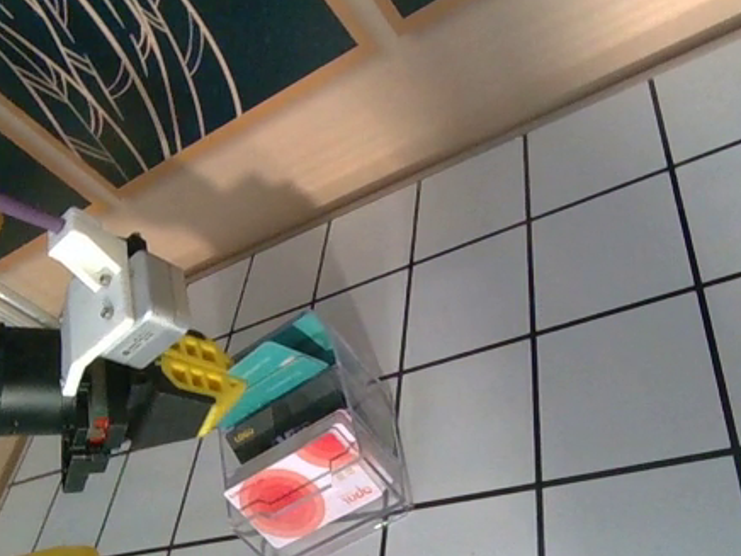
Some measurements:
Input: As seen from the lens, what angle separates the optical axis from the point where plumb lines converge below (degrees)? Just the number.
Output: 55
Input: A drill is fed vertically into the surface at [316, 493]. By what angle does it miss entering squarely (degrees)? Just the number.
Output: 70
